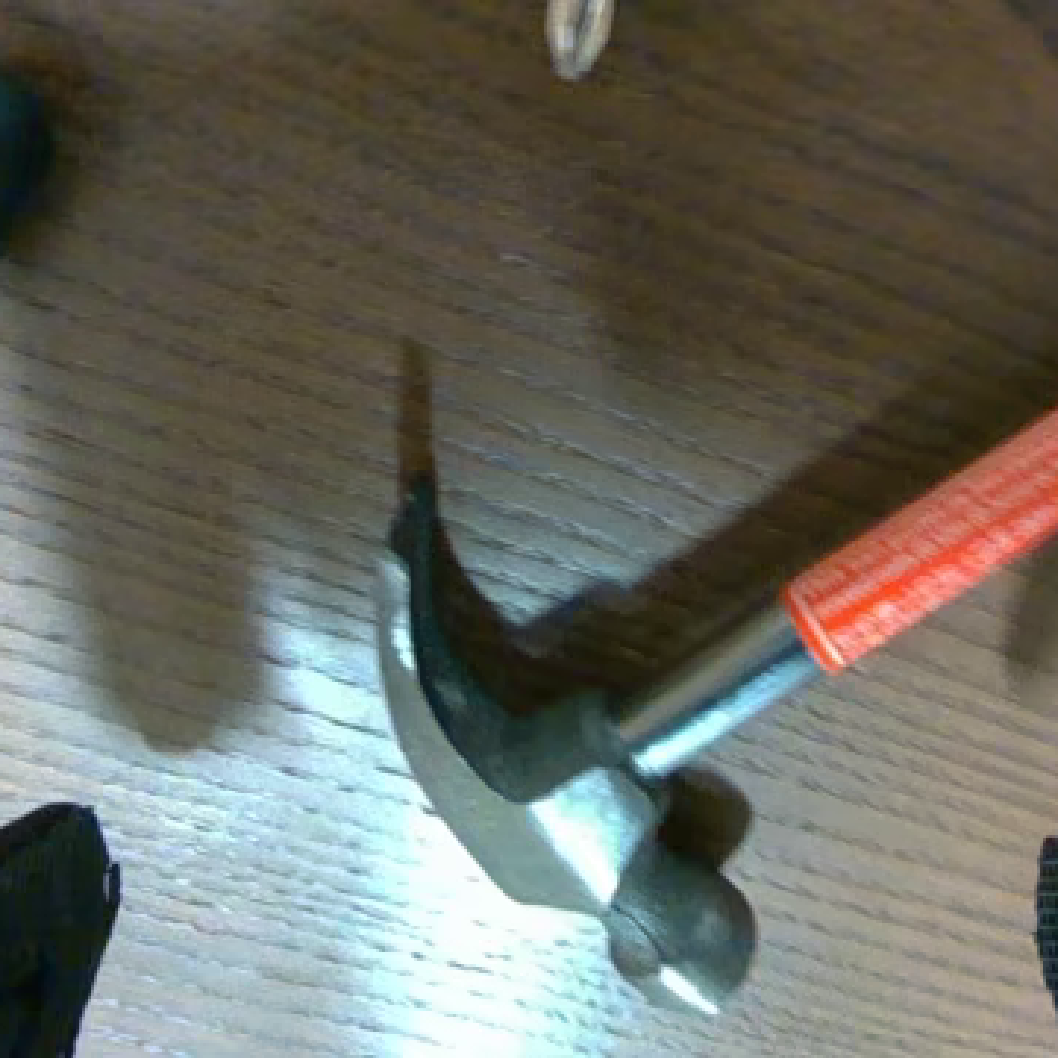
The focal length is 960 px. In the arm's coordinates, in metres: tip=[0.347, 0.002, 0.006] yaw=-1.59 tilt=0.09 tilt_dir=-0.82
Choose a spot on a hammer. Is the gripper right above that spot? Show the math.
Hammer: at (545, 780)
Going straight down, the gripper lands at: (569, 849)
Offset right in the image ≈ -0.003 m
Offset up in the image ≈ 0.008 m
Image right, in the arm's axes = (cos(yaw), sin(yaw)) = (cos(-1.59), sin(-1.59)) = (-0.019, -1.000)
Image up, in the arm's axes = (-sin(yaw), cos(yaw)) = (1.000, -0.019)
Move = offset right × image right + offset up × image up = -0.003 × (-0.019, -1.000) + 0.008 × (1.000, -0.019) = (0.008, 0.003) m
Goal = tip + move = (0.347, 0.002) + (0.008, 0.003) = (0.355, 0.005) m
Length of the move = √(0.008² + 0.003²) = 0.009 m
Lined up (within 0.02 m)? 0.009 < 0.02, so yes
